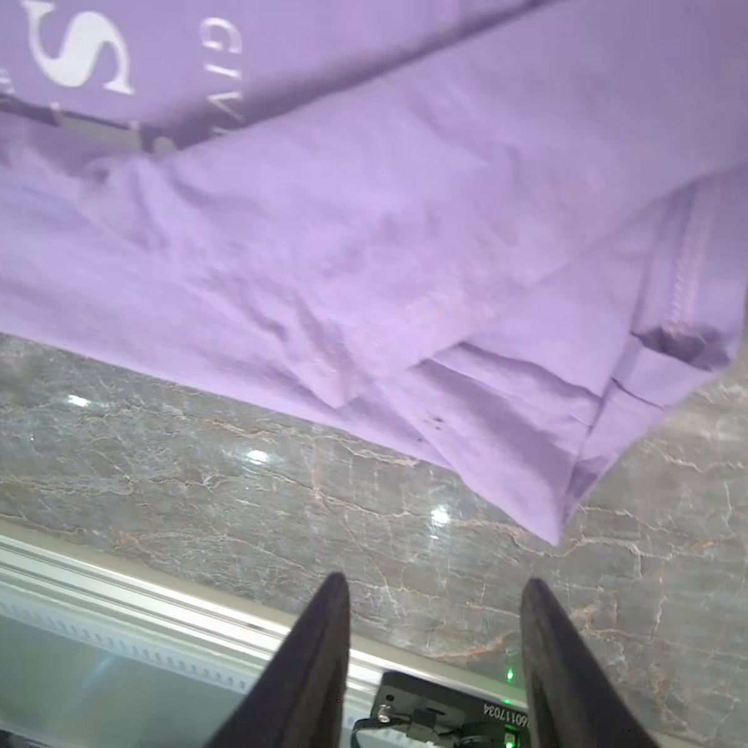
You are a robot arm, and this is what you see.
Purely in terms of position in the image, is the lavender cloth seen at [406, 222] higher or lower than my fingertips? Higher.
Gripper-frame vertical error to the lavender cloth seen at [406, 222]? Up by 6.5 centimeters.
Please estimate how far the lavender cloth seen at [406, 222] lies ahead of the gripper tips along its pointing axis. Roughly 8.3 centimeters.
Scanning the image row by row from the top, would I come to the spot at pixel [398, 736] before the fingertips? No.
